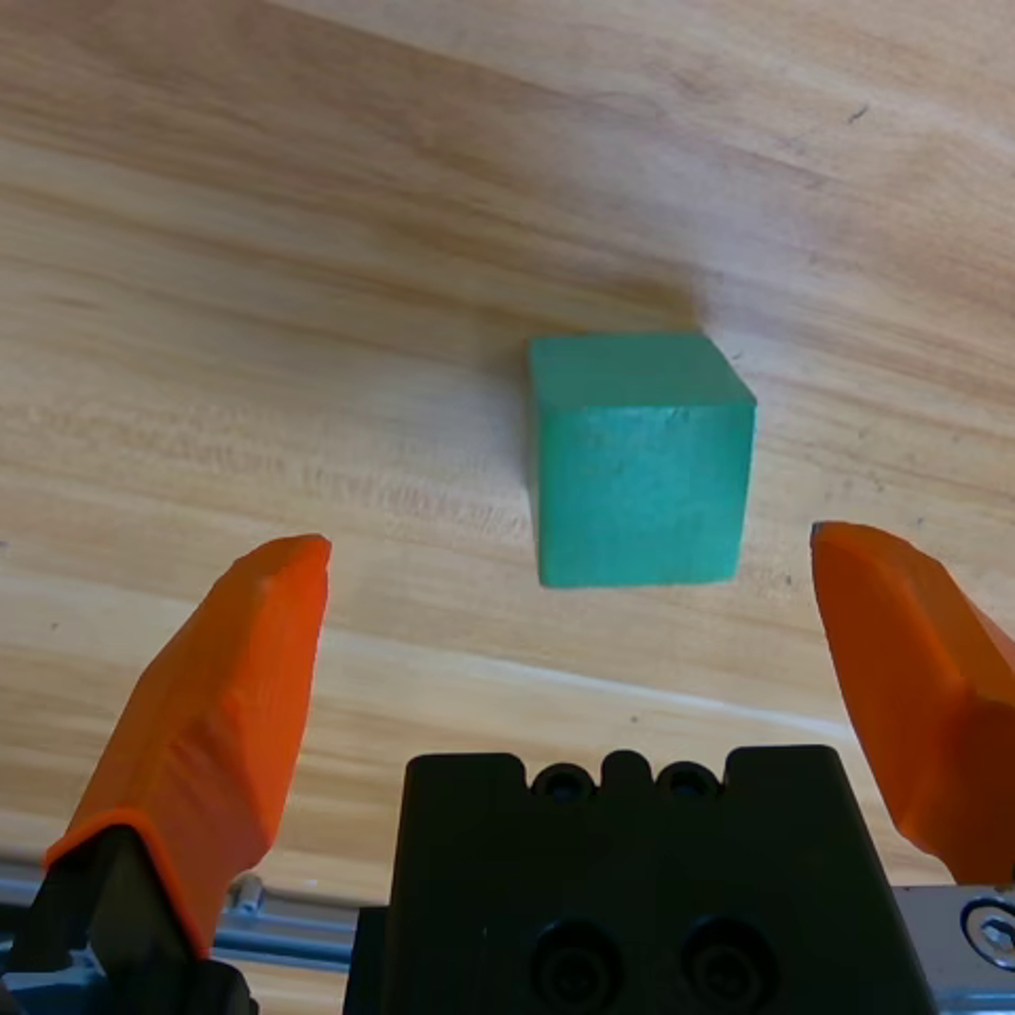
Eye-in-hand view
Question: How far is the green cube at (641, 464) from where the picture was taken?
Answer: 156 mm

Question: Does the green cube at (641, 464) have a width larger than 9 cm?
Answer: no

